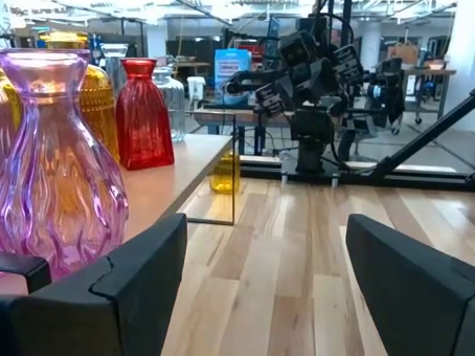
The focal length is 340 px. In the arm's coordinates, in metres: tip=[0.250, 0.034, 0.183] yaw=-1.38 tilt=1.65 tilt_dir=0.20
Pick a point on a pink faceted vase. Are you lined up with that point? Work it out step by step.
Pink faceted vase: pixel (61, 197)
Where the gripper would land if it went straight down: below the picture
Offset right in the picture ≈ -0.092 m
Offset up in the picture ≈ 0.042 m
Picture right, in the arm's axes = (cos(yaw), sin(yaw)) = (cos(-1.38), sin(-1.38)) = (0.190, -0.982)
Picture up, in the arm's axes = (-sin(yaw), cos(yaw)) = (0.982, 0.190)
Move = offset right · picture right + offset up · picture up = -0.092 · (0.190, -0.982) + 0.042 · (0.982, 0.190) = (0.024, 0.098) m
Goal = tip + move = (0.250, 0.034) + (0.024, 0.098) = (0.274, 0.132) m
Distance to move = √(0.024² + 0.098²) = 0.101 m
Lined up (within 0.02 m)? 0.101 ≥ 0.02, so no
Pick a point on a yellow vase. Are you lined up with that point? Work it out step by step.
Yellow vase: pixel (97, 101)
Where the gripper would land if it went straight down: below the picture
Offset right in the picture ≈ -0.125 m
Offset up in the picture ≈ 0.171 m
Picture right, in the arm's axes = (cos(yaw), sin(yaw)) = (cos(-1.38), sin(-1.38)) = (0.190, -0.982)
Picture up, in the arm's axes = (-sin(yaw), cos(yaw)) = (0.982, 0.190)
Move = offset right · picture right + offset up · picture up = -0.125 · (0.190, -0.982) + 0.171 · (0.982, 0.190) = (0.144, 0.155) m
Goal = tip + move = (0.250, 0.034) + (0.144, 0.155) = (0.394, 0.189) m
Distance to move = √(0.144² + 0.155²) = 0.212 m
Lined up (within 0.02 m)? 0.212 ≥ 0.02, so no
